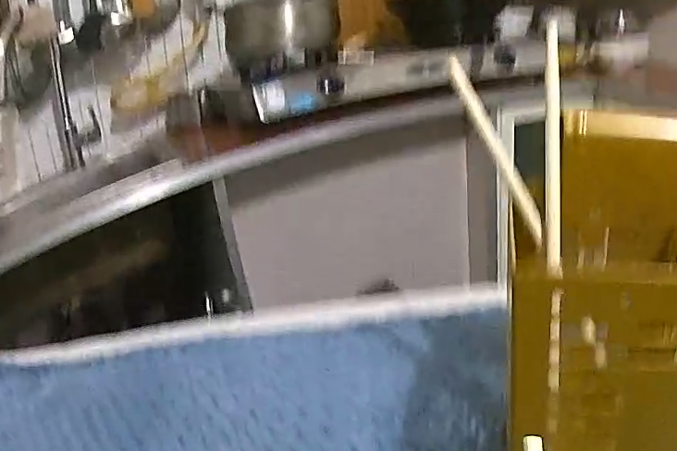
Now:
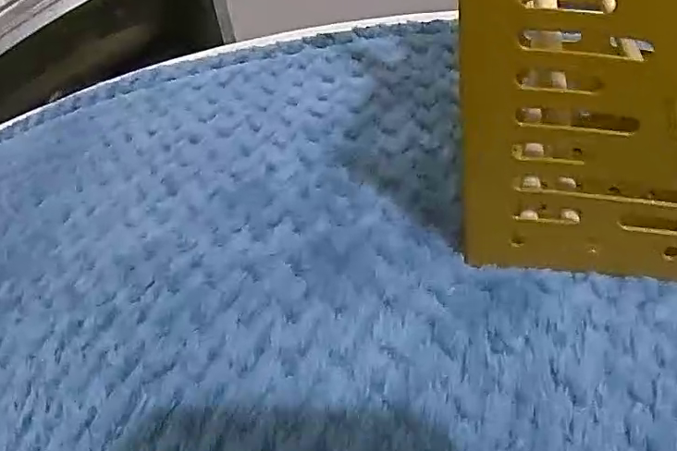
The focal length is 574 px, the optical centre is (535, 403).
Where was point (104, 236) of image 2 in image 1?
out of view
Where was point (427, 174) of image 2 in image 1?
out of view
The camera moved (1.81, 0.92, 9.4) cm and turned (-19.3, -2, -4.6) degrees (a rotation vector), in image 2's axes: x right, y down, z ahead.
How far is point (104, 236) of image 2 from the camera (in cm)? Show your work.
Same point in image 1: out of view, so can't triangulate
Depth ≈ 16.9 cm
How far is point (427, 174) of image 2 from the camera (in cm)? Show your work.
Same point in image 1: out of view, so can't triangulate
Depth ≈ 18.7 cm
